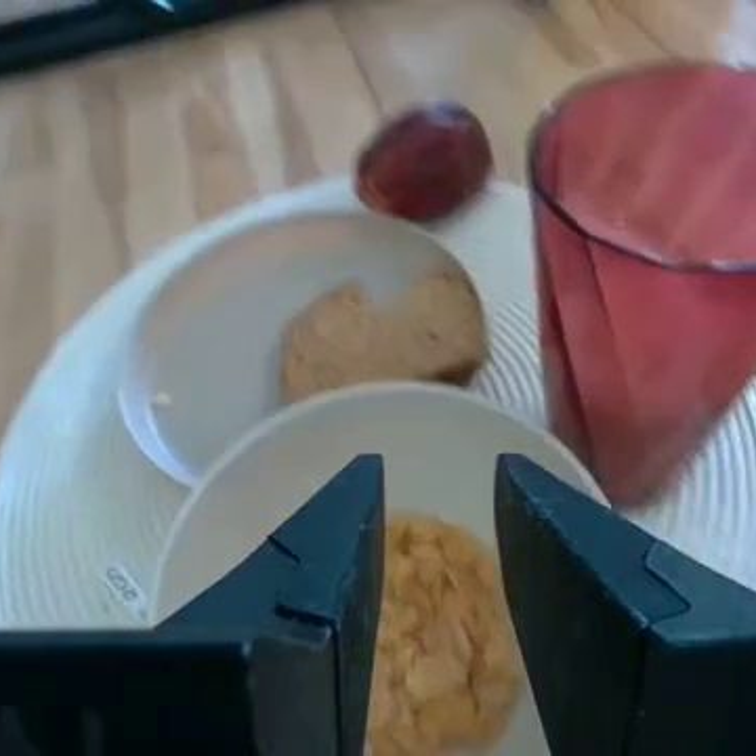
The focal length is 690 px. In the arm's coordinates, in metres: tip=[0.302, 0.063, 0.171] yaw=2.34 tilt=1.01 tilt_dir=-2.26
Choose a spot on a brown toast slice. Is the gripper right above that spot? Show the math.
Brown toast slice: pixel (358, 343)
Spot straight below the gripper: (500, 703)
Gap right in the image ≈ -0.056 m
Gap up in the image ≈ 0.167 m
Image right, in the arm's axes = (cos(yaw), sin(yaw)) = (cos(2.34), sin(2.34)) = (-0.696, 0.718)
Image up, in the arm's axes = (-sin(yaw), cos(yaw)) = (-0.718, -0.696)
Move = gap right × image right + gap up × image up = -0.056 × (-0.696, 0.718) + 0.167 × (-0.718, -0.696) = (-0.081, -0.156) m
Target = tip + move = (0.302, 0.063) + (-0.081, -0.156) = (0.221, -0.093) m
Length of the move = √((-0.081)² + (-0.156)²) = 0.176 m
Lined up (within 0.02 m)? 0.176 ≥ 0.02, so no
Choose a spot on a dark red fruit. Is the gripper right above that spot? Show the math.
Dark red fruit: pixel (423, 166)
Spot straight below the gripper: (500, 703)
Gap right in the image ≈ -0.018 m
Gap up in the image ≈ 0.262 m
Image right, in the arm's axes = (cos(yaw), sin(yaw)) = (cos(2.34), sin(2.34)) = (-0.696, 0.718)
Image up, in the arm's axes = (-sin(yaw), cos(yaw)) = (-0.718, -0.696)
Move = gap right × image right + gap up × image up = -0.018 × (-0.696, 0.718) + 0.262 × (-0.718, -0.696) = (-0.176, -0.195) m
Target = tip + move = (0.302, 0.063) + (-0.176, -0.195) = (0.126, -0.132) m
Length of the move = √((-0.176)² + (-0.195)²) = 0.263 m
Lined up (within 0.02 m)? 0.263 ≥ 0.02, so no
